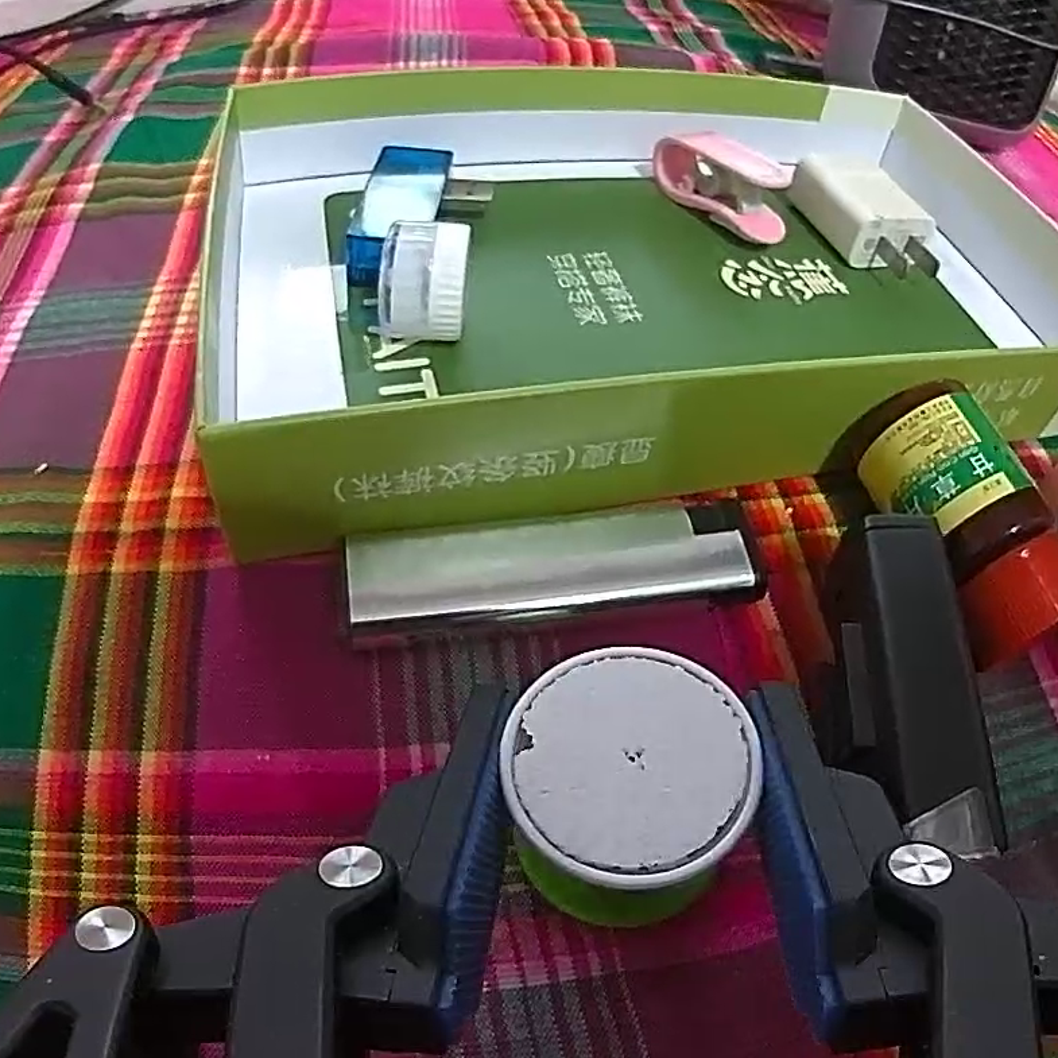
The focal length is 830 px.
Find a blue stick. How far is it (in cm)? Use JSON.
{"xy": [392, 198], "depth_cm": 20.1}
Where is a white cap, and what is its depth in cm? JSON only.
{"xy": [423, 279], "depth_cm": 16.9}
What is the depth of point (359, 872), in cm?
7.6
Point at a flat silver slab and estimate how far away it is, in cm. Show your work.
Location: (549, 574)
Endpoints: (347, 589), (745, 548)
Apparent size = sqrt((745 - 347)**2 + (589 - 548)**2) = 400 px
Physical size ~ 7.3 cm
Depth = focal length * physical size / apparent size = 830 * 7.3 / 400 = 15.1 cm
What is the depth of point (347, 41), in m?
0.305
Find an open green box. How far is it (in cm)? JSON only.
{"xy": [493, 458], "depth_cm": 14.3}
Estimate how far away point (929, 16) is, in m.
0.296
